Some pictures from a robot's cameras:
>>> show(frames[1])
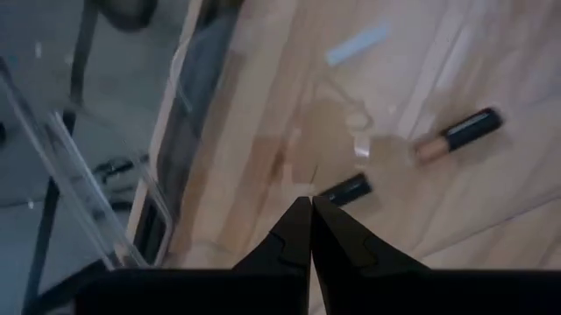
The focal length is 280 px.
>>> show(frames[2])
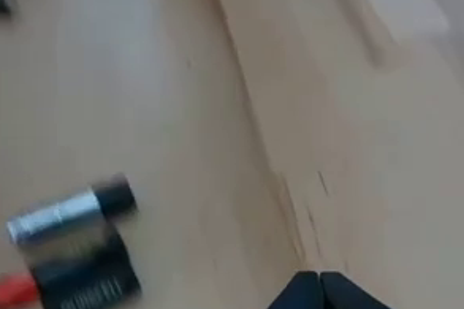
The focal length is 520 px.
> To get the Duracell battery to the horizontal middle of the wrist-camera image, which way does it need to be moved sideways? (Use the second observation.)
Right.
